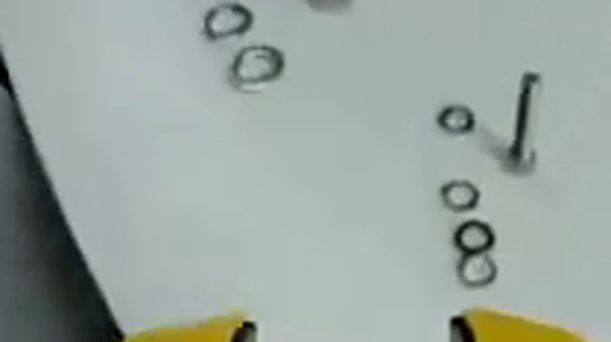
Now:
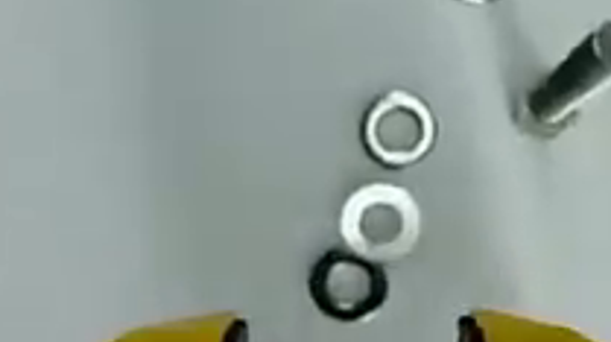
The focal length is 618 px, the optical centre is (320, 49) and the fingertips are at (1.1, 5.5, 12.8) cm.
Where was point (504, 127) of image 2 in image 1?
[505, 174]
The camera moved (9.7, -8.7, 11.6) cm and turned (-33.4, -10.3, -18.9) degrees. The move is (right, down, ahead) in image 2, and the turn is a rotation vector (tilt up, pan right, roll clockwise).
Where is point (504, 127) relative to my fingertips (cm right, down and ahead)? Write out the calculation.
Match in image 1: (505, 174)
Lens distortion: small
Without the rotation = (505, 174) rotated by (33.4, 10.3, 18.9) degrees = (649, -116)
Shift in y = -116 − 127 = -243 px
Pixels from centre = -116 − 49 = -165 px
Depth = (focal length × move down − pixels from centre × move ahead) / shift = (618 × (-8.7) − (-165) × 11.6) / (-243) = (-5376.6 − (-1914)) / (-243) = -3462.6 / (-243) = 14.2 cm
Right of the camera ≈ 4.4 cm
Down from the camera ≈ 1.9 cm
From the fingertips = (right, down, depth) − fingertips = (4.4, 1.9, 14.2) − (1.1, 5.5, 12.8) = (3.3, -3.6, 1.4) cm
Would the fingertips close on that exact spot? no
